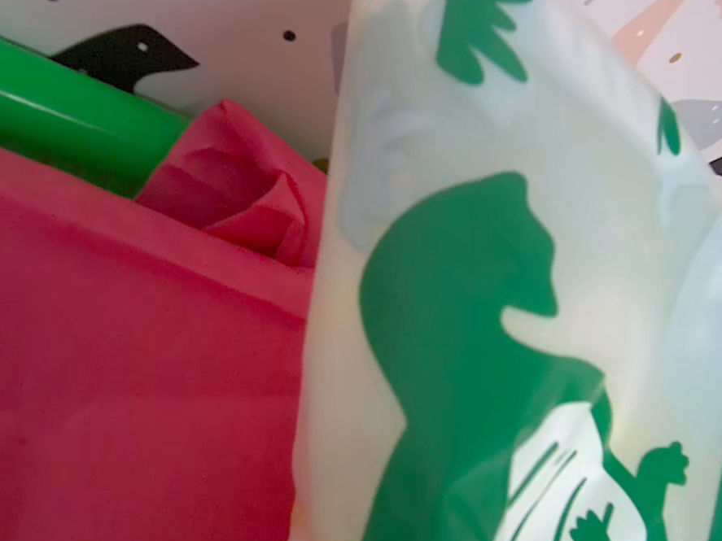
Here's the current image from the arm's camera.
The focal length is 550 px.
Question: I'd like the distance from the camera to the spot at pixel (692, 70).
Answer: 0.20 m.

Question: How far does the spot at pixel (457, 63) lie from the point of view of this shot?
Answer: 0.09 m.

Question: For the spot at pixel (231, 52) and the spot at pixel (705, 406), whose distance to the camera is larger?
Answer: The spot at pixel (231, 52).

Question: What distance is the spot at pixel (92, 129) from the camera at?
Answer: 0.15 m.

Question: Which object lies further away from the lens, the spot at pixel (40, 152) or the spot at pixel (664, 206)?
Answer: The spot at pixel (40, 152).

Question: how far between the spot at pixel (457, 63) and the spot at pixel (231, 52)
Answer: 0.09 m.

